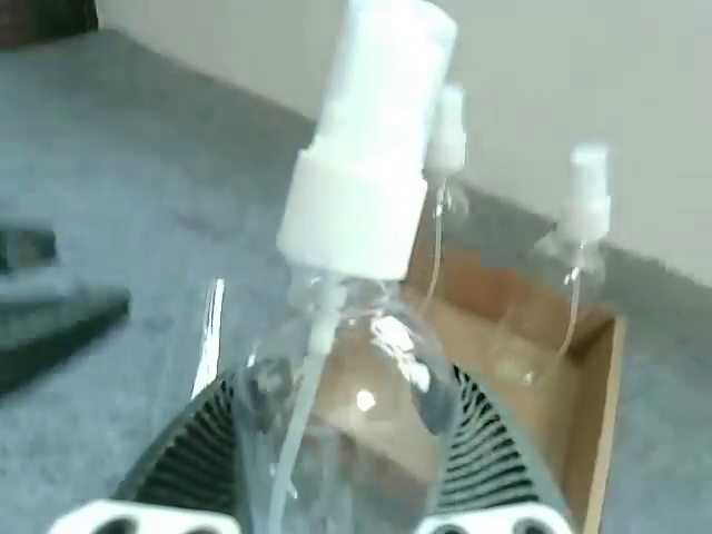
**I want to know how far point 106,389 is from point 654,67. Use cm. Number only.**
40.7

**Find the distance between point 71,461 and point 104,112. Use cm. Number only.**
36.2

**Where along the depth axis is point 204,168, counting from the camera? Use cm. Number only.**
43.8

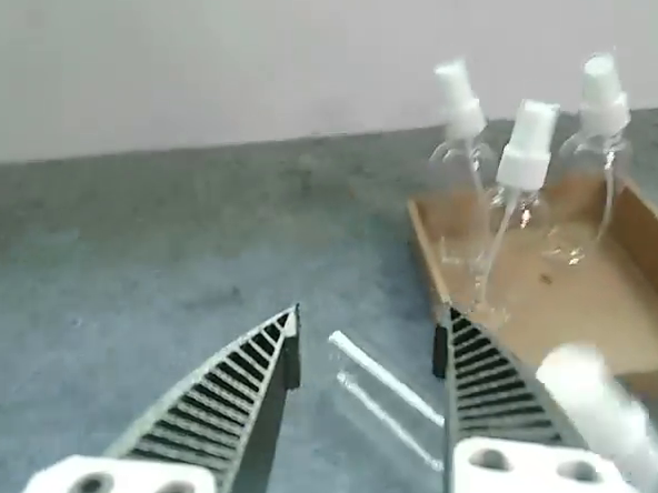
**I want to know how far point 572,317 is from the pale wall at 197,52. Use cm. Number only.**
36.1

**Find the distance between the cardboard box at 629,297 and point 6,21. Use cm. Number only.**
51.4

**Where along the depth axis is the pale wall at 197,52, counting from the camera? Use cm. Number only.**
43.5

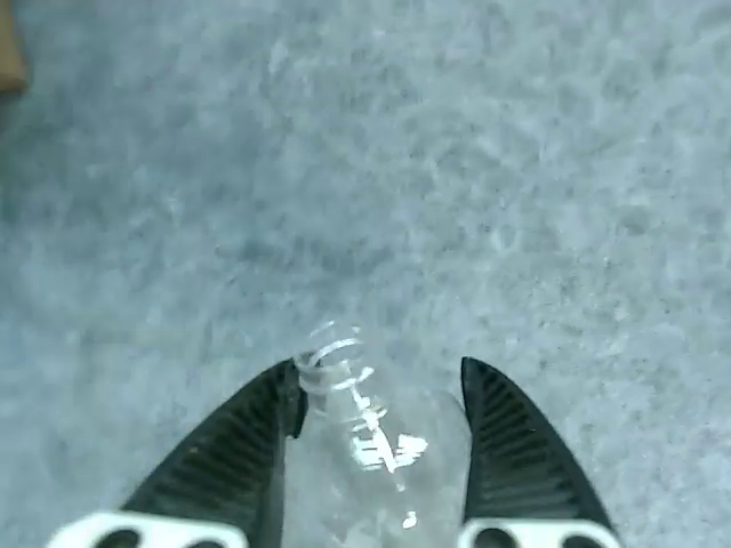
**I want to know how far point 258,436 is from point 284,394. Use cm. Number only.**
1.3

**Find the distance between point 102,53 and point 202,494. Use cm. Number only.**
11.3

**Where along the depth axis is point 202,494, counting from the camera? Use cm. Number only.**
8.1

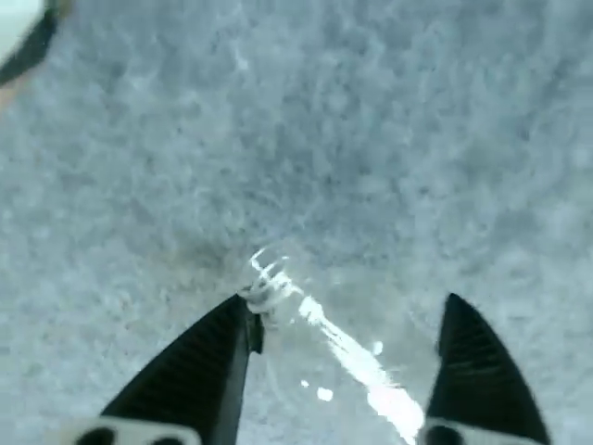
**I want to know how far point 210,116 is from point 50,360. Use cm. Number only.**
10.2

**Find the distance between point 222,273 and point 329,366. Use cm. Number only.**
5.0

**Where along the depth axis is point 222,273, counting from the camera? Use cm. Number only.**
12.2

